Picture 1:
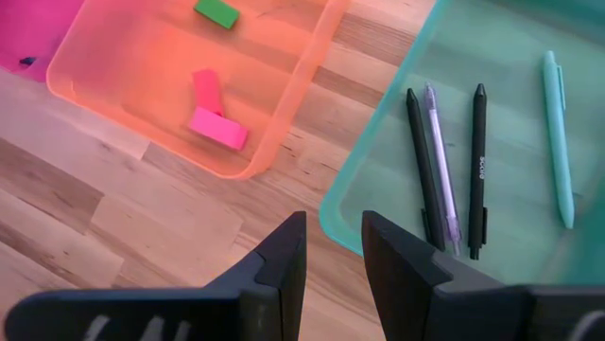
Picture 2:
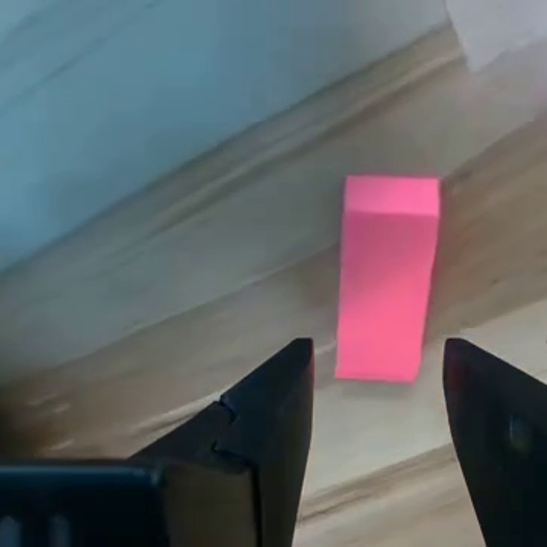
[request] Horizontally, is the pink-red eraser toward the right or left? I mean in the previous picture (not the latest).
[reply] left
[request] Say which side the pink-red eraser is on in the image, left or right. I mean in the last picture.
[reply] right
